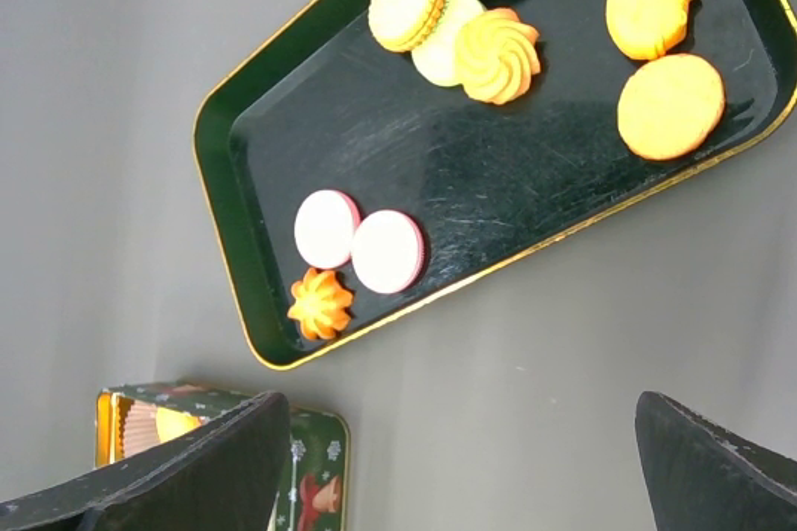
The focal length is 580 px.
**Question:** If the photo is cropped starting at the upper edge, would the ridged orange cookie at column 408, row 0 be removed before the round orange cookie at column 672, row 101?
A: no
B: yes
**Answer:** B

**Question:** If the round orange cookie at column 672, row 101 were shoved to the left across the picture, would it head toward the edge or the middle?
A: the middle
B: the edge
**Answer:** A

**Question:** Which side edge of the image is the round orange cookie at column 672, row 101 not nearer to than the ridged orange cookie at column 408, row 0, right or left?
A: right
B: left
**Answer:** B

